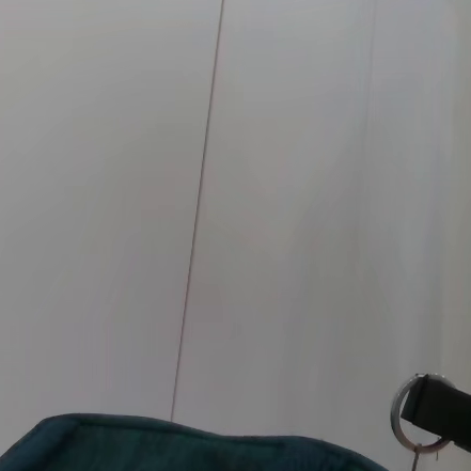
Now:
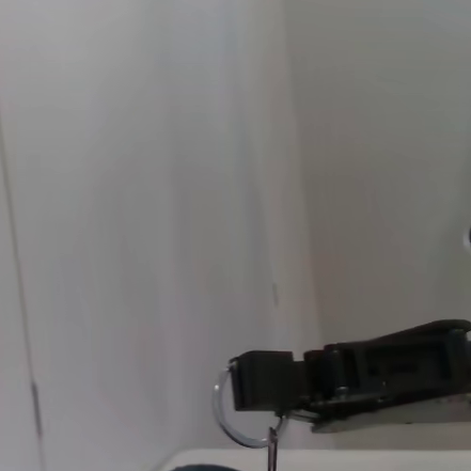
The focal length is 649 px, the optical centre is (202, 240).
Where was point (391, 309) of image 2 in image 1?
out of view
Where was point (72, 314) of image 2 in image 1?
[220, 387]
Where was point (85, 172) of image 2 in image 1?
[261, 267]
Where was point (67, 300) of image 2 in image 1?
[219, 373]
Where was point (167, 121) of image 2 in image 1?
[349, 240]
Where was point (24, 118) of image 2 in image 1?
[218, 210]
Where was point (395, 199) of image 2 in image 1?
out of view
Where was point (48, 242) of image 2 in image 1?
[214, 318]
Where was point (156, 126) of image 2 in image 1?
[337, 242]
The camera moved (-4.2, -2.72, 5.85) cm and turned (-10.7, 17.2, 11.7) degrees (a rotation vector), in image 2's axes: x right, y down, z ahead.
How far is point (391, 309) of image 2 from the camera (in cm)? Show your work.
Match in image 1: out of view, so can't triangulate
Depth ~ 143.9 cm
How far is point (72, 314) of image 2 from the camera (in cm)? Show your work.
Match in image 1: (220, 387)
Lens distortion: small
Without the rotation = (220, 387) rotated by (10.7, -17.2, -11.7) degrees = (41, 279)
Parallax in y = 279 - 314 = -35 px
Pixels from centre = 279 - 240 = 39 px
Depth = (focal length * move down - pixels from centre * move ahead) / parallax = (649 * (-2.72) - 39 * 5.85) / (-35) = (-1765.28 - 228.15) / (-35) = -1993.43 / (-35) = 57.0 cm
